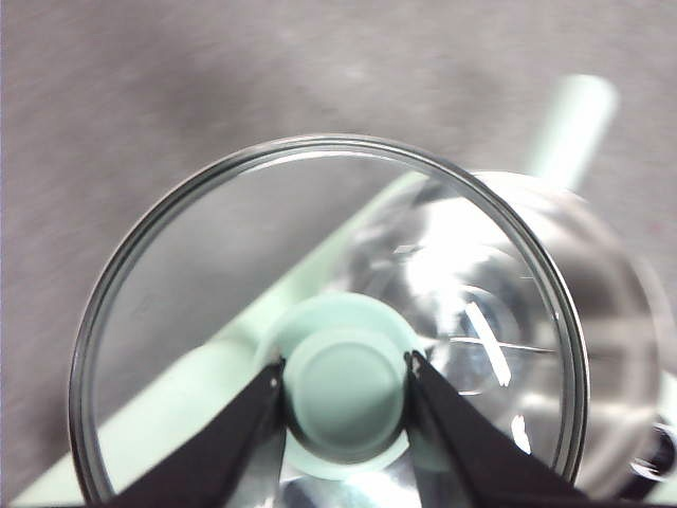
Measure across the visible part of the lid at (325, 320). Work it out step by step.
True size ≈ 15.2 cm
Endpoints: (83, 320), (575, 320)
Apparent size = 575 - 83 = 492 px
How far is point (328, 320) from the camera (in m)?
0.115
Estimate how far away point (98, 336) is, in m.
0.144
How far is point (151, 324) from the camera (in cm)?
33.8
